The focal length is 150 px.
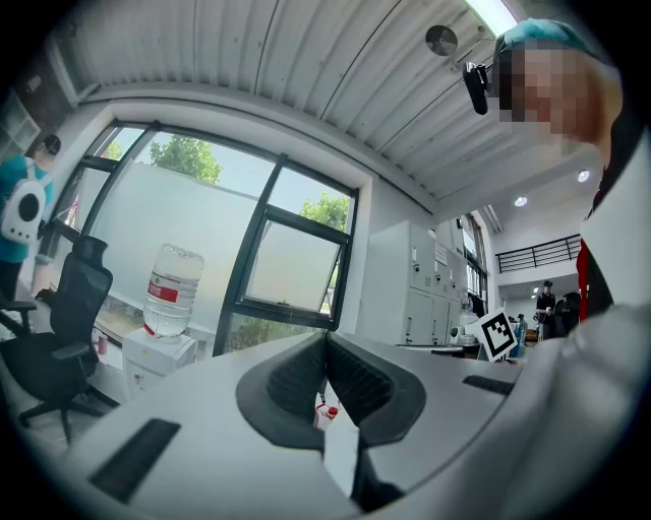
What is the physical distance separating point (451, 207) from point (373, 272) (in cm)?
192.0

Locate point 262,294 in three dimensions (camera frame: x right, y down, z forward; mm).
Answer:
(-619, 346, 1417)

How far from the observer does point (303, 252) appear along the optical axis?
1.600 metres

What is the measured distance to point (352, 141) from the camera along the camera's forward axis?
1.489m

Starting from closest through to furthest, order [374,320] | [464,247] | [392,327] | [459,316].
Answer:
[392,327] → [374,320] → [459,316] → [464,247]

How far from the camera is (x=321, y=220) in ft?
5.646

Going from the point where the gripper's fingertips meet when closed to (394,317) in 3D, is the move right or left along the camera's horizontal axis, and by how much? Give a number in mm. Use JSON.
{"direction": "right", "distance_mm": 425}

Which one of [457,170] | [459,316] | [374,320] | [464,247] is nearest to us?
[374,320]

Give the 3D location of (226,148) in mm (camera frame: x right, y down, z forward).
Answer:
(-1160, -1280, 1370)

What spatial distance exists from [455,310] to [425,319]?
22.50 inches

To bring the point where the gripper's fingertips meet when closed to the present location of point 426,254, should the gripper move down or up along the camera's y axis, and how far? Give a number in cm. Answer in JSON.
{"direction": "up", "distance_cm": 8.7}

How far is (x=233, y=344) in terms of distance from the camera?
1153mm

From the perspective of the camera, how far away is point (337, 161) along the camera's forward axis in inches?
61.20

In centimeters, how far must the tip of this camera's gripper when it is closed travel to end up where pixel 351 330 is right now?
129.1

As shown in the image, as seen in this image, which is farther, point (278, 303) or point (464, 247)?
point (464, 247)

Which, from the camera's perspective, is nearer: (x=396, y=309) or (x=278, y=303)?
(x=396, y=309)

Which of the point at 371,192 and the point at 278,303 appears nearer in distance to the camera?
the point at 278,303

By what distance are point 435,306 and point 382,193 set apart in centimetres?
136.5

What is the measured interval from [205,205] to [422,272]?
196.9 cm

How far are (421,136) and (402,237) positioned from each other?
1.362 metres

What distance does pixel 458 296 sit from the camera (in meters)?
1.231

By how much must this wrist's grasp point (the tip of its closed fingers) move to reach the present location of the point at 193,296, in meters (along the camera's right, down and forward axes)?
(-0.723, 0.149, 0.557)

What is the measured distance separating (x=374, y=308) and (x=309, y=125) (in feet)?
5.990

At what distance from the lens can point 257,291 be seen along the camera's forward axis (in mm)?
1398

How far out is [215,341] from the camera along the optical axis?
96.4 cm

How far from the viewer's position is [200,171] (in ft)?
4.036

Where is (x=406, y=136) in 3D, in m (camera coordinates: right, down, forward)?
(0.910, -1.396, 1.360)
